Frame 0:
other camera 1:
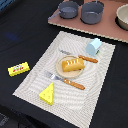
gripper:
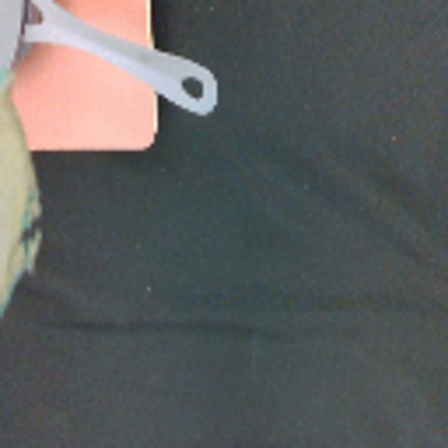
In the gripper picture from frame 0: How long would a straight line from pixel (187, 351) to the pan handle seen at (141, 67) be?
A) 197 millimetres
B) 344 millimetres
A)
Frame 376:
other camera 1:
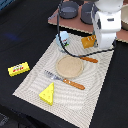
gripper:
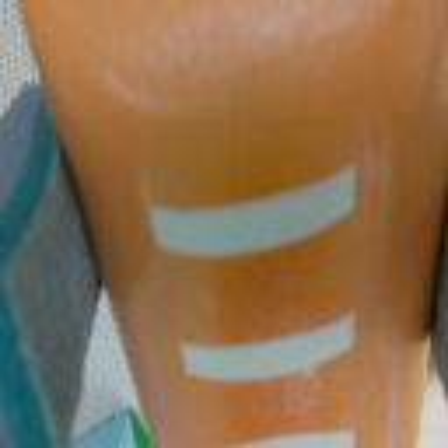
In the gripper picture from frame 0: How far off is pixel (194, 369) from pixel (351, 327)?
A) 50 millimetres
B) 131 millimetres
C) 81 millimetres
B)
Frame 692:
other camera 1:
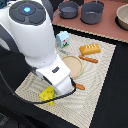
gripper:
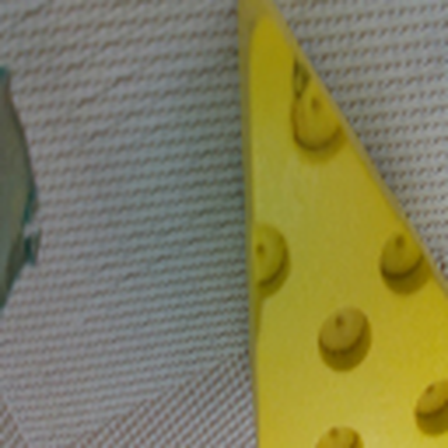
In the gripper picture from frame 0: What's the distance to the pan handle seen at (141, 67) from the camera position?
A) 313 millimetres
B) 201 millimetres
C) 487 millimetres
B)
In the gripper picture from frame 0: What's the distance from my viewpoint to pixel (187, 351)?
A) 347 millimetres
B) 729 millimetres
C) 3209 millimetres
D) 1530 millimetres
A)
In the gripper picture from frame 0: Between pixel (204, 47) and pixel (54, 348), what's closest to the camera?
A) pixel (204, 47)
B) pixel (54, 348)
A)
